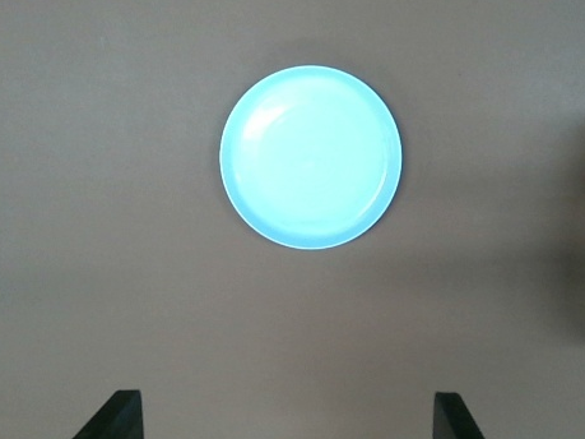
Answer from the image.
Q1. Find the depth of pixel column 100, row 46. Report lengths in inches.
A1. 20.6 inches from the camera.

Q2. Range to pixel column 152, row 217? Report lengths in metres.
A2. It's about 0.548 metres away.

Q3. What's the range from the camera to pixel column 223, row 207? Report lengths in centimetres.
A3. About 53.9 centimetres from the camera.

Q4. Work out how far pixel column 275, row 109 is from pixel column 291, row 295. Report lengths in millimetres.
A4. 201 millimetres

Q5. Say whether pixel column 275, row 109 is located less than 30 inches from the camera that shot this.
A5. Yes

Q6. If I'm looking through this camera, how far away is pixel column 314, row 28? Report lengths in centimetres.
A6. 50.1 centimetres.

